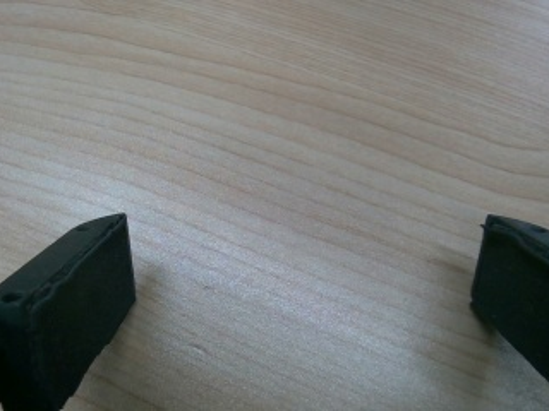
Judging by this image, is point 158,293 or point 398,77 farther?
point 398,77

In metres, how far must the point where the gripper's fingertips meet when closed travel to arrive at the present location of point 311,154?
0.025

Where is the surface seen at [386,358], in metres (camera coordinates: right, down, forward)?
(0.029, 0.039, 0.095)

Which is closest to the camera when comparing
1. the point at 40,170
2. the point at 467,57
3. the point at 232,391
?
the point at 232,391

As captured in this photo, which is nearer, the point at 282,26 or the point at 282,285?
the point at 282,285

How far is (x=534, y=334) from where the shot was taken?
0.071 metres

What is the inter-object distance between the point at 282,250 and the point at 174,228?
0.032 meters

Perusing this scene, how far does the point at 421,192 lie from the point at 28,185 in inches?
4.80

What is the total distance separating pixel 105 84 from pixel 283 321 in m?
0.103

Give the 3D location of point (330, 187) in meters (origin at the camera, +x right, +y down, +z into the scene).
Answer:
(0.017, -0.006, 0.116)

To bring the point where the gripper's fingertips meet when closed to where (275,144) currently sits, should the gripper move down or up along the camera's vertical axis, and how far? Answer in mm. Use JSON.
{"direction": "up", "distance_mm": 26}

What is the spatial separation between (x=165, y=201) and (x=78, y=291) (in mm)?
51

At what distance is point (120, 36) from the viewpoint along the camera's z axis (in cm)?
14.2

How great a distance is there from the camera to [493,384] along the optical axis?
0.093 metres

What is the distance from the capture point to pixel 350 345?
9.7cm

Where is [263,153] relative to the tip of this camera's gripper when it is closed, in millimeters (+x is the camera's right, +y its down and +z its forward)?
(-11, -23, 8)

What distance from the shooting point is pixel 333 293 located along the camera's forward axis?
10.2 cm

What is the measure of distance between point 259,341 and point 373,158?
66 millimetres

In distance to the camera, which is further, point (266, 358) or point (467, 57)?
point (467, 57)

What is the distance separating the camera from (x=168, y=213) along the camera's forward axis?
11.2 centimetres

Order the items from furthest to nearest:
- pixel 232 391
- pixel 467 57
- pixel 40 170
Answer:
pixel 467 57 → pixel 40 170 → pixel 232 391

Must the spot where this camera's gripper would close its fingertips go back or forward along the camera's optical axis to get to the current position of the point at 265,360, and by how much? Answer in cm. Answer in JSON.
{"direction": "back", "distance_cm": 1.8}

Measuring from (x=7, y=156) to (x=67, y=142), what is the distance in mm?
19

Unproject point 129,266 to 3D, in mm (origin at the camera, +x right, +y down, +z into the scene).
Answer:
(-33, 14, 84)

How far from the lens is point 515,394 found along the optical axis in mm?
92

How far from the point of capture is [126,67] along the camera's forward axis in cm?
13.6

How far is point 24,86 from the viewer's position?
0.432 feet
